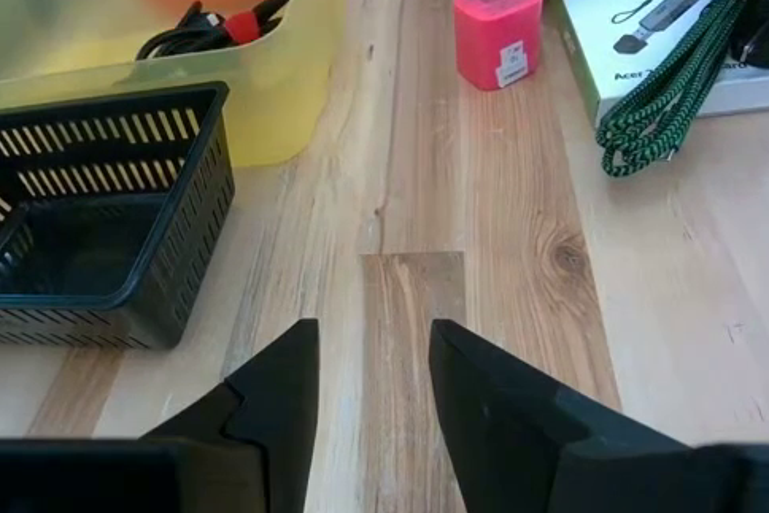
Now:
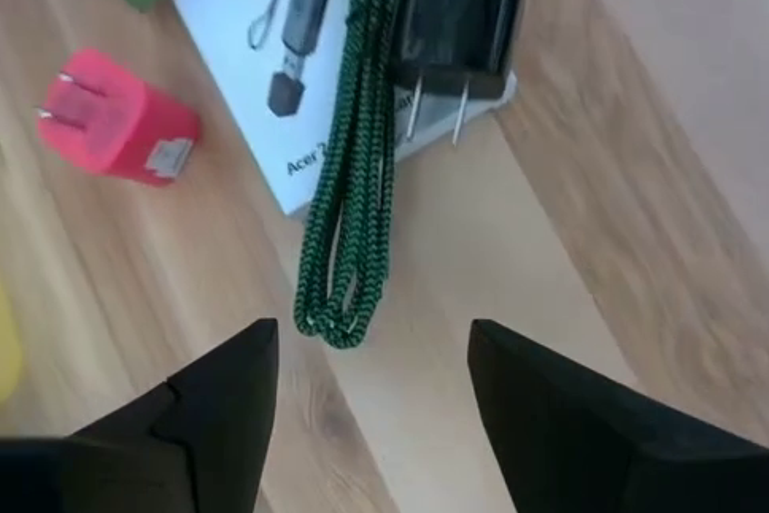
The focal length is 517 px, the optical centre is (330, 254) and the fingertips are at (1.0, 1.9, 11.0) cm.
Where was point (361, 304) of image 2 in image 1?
[656, 138]
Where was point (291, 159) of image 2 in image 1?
[620, 72]
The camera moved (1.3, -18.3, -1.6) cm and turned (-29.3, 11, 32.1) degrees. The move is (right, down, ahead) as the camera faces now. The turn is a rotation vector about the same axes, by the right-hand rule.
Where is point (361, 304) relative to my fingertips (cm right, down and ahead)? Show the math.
Same point in image 1: (656, 138)
Lens distortion: small
Without the rotation = (656, 138) rotated by (29.3, -11, -32.1) degrees = (407, -367)
Disparity in y = -367 - 304 = -671 px
Pixels from centre = -367 - 254 = -621 px
Depth = (focal length * move down - pixels from centre * move ahead) / disparity = (517 * (-18.3) - (-621) * (-1.6)) / (-671) = (-9461.1 - 993.6) / (-671) = -10454.7 / (-671) = 15.6 cm
Right of the camera = (x - centre x) * depth / focal length = (361 - 330) * 15.6 / 517 = 0.9 cm
Down from the camera = (y - centre y) * depth / focal length = (304 - 254) * 15.6 / 517 = 1.5 cm
Offset = (right, down, depth) - fingertips = (0.9, 1.5, 15.6) - (1.0, 1.9, 11.0) = (-0.1, -0.4, 4.6) cm
If I closed now, would that point be between the fingertips? no
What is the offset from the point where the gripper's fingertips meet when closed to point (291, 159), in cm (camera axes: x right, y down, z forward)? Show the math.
Same point in image 1: (620, 72)
Lens distortion: small
Without the rotation = (620, 72) rotated by (29.3, -11, -32.1) degrees = (328, -467)
Disparity in y = -467 - 159 = -626 px
Pixels from centre = -467 - 254 = -721 px
Depth = (focal length * move down - pixels from centre * move ahead) / disparity = (517 * (-18.3) - (-721) * (-1.6)) / (-626) = (-9461.1 - 1153.6) / (-626) = -10614.7 / (-626) = 17.0 cm
Right of the camera = (x - centre x) * depth / focal length = (291 - 330) * 17.0 / 517 = -1.3 cm
Down from the camera = (y - centre y) * depth / focal length = (159 - 254) * 17.0 / 517 = -3.1 cm
Offset = (right, down, depth) - fingertips = (-1.3, -3.1, 17.0) - (1.0, 1.9, 11.0) = (-2.3, -5.0, 6.0) cm
If I closed now, would that point be between the fingertips? no
